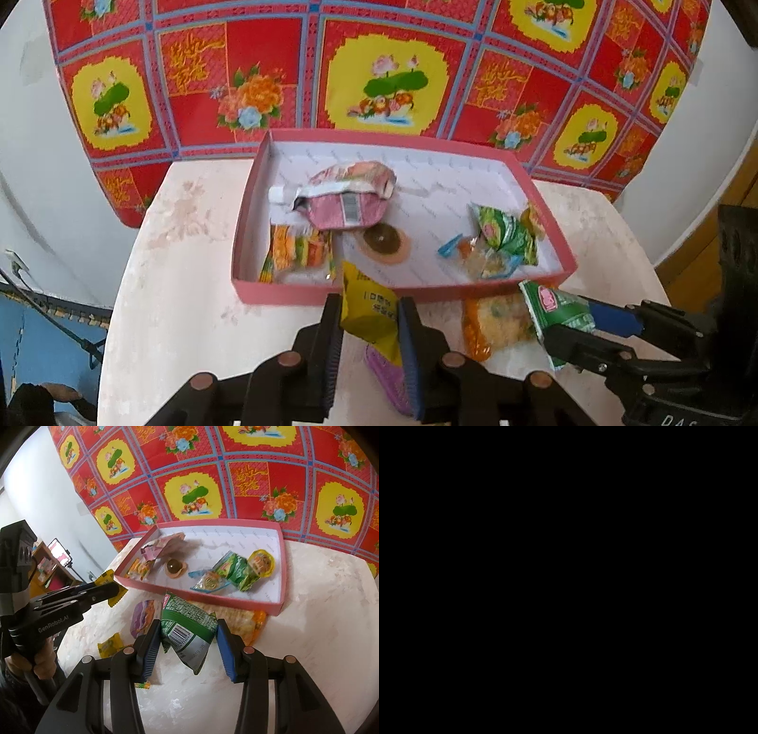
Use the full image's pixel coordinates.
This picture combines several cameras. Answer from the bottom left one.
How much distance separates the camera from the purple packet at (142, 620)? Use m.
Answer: 0.189 m.
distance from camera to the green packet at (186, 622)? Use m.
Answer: 0.107 m.
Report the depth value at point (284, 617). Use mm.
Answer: 150 mm.
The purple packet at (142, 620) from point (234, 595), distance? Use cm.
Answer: 13.1 cm.
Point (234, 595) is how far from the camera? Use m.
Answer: 0.189 m.
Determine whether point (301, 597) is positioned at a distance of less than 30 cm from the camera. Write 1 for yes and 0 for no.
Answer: 1
